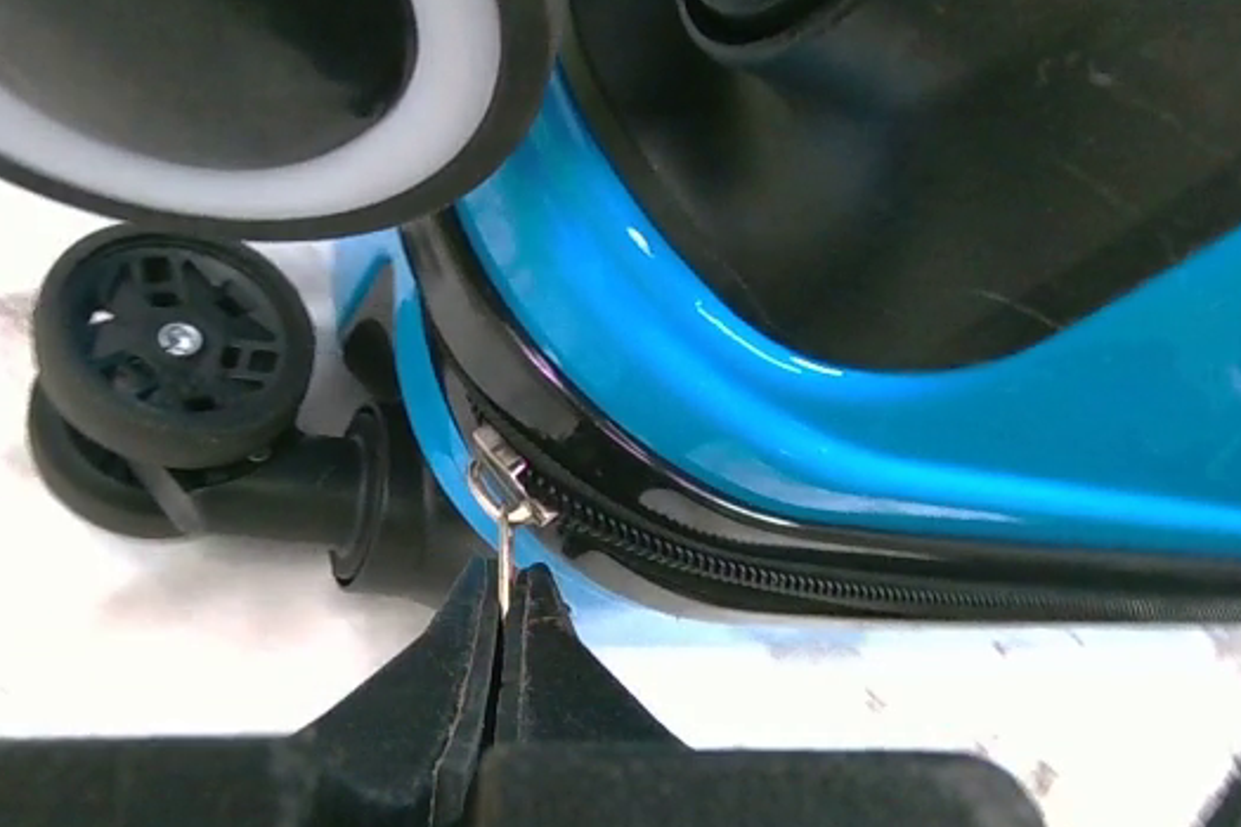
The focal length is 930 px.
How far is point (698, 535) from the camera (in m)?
0.137
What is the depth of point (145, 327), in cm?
17.0
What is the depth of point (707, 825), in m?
0.032
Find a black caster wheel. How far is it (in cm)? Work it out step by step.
Pixel: (173, 339)
Opposite edges: (34, 329), (309, 373)
Span in the image = sqrt((309 - 34)^2 + (373 - 329)^2) = 278 px
Actual span ≈ 4.8 cm
Distance from the camera = focal length * actual span / span in the image = 930 * 4.8 / 278 = 16.1 cm
